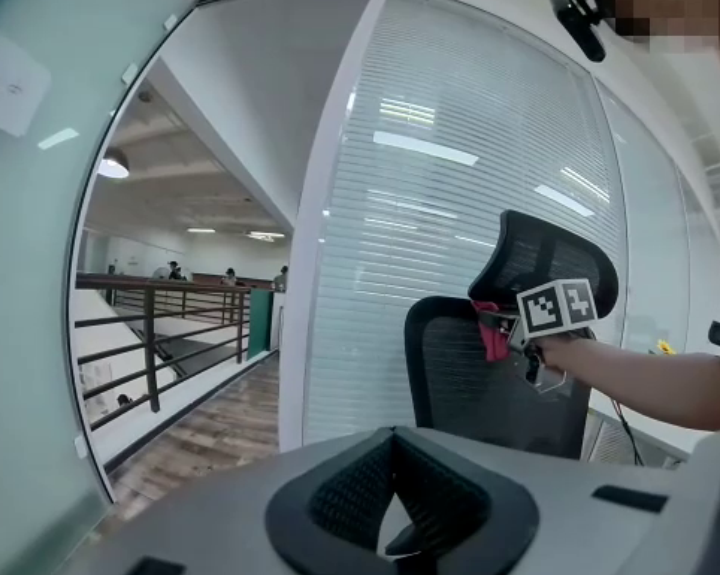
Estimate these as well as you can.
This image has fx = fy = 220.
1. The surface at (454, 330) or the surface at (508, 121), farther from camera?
the surface at (508, 121)
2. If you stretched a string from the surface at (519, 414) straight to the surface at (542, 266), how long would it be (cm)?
30.9 cm
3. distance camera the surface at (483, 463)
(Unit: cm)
5.7 cm
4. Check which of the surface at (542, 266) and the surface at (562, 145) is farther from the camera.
the surface at (562, 145)
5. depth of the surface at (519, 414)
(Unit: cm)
35.7 cm
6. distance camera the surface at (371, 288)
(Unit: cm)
48.3 cm
